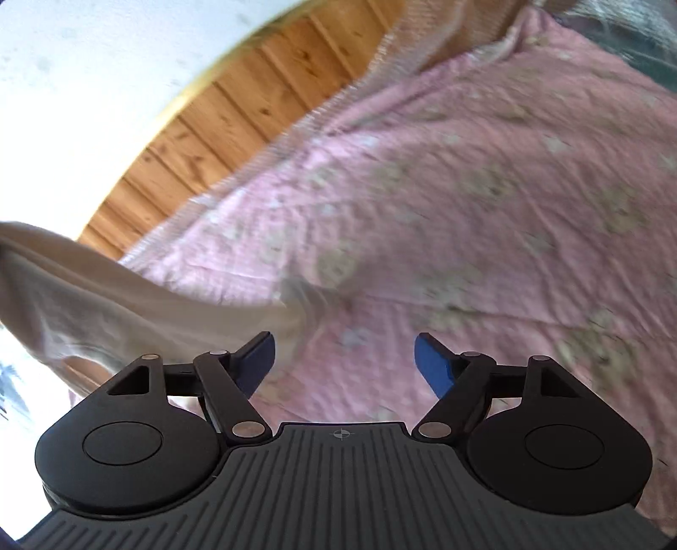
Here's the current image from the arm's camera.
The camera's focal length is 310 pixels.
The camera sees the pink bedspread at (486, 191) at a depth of 27.2 cm.
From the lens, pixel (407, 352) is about 22.9 cm away.
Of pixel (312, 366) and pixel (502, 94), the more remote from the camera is pixel (502, 94).
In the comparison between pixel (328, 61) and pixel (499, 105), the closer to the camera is pixel (499, 105).
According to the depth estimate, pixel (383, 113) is 44.7 cm from the camera.
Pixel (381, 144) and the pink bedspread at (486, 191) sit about 18.5 cm from each other.
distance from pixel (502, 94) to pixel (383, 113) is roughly 18.5 cm
